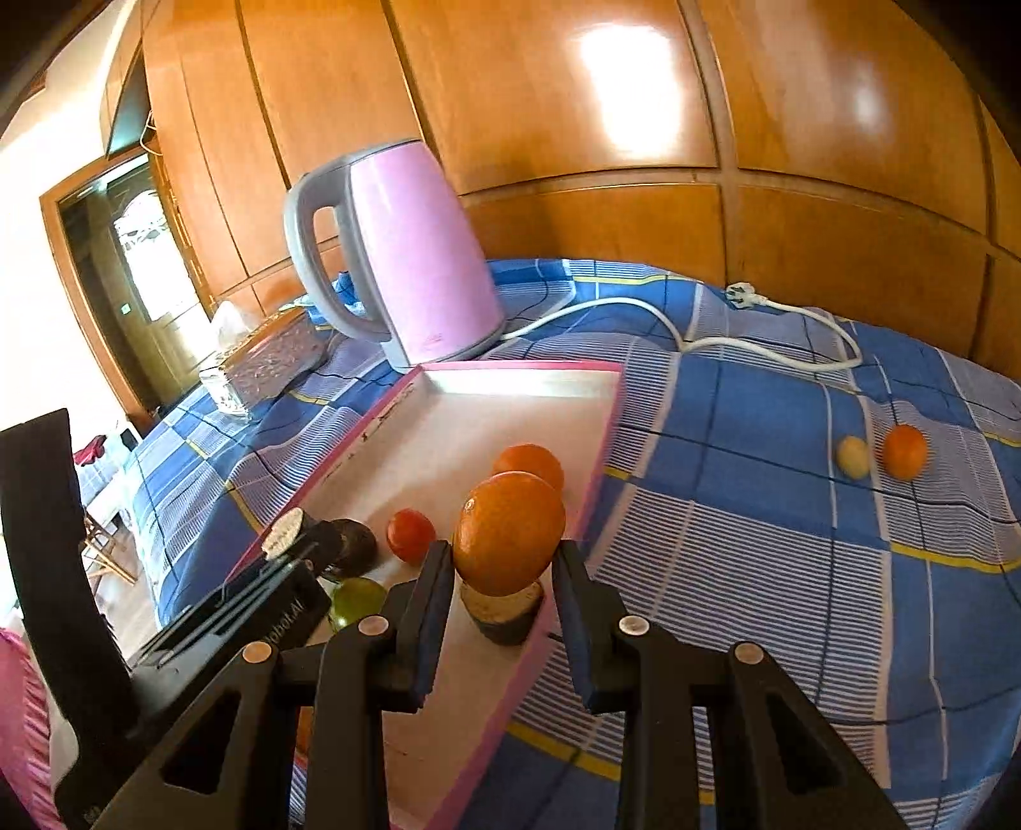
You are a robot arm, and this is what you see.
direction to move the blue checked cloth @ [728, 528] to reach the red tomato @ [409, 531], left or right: left
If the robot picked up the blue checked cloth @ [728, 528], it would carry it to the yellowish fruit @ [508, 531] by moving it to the left in the frame.
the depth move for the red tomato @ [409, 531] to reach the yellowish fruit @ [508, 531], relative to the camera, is closer
